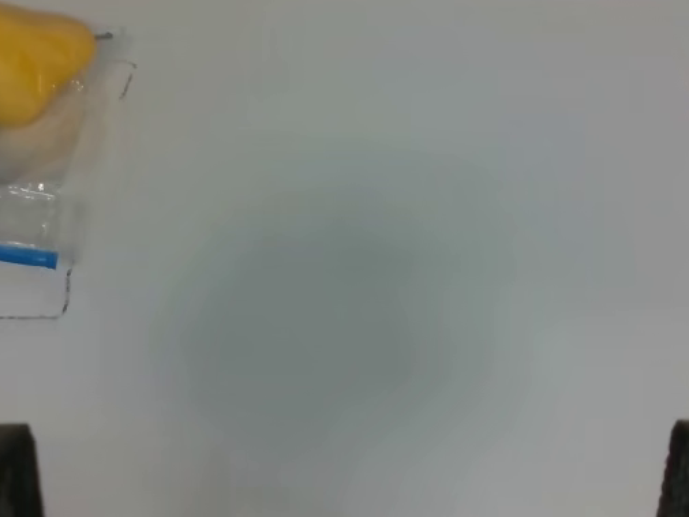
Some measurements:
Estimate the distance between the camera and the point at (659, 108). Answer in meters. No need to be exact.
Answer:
Around 0.59 metres.
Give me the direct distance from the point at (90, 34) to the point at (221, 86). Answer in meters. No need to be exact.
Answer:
Just about 0.09 metres.
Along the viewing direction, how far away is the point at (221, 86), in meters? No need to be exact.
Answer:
0.58 metres, roughly.
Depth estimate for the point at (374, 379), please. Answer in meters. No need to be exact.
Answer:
0.43 metres, roughly.
